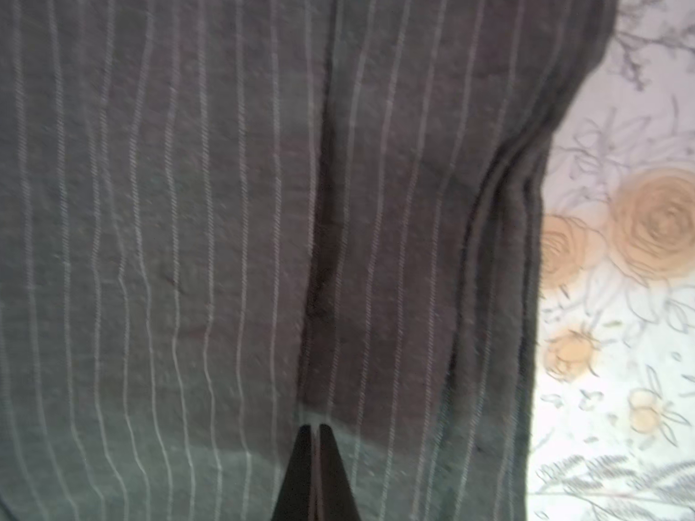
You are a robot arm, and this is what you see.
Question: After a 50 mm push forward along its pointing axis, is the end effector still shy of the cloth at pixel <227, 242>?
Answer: no

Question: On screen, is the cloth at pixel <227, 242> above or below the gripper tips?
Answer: The cloth at pixel <227, 242> appears above the gripper tips in the image.

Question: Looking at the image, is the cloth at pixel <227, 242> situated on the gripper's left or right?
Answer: Confirmed: left.

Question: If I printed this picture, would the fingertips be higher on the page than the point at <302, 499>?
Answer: Yes.

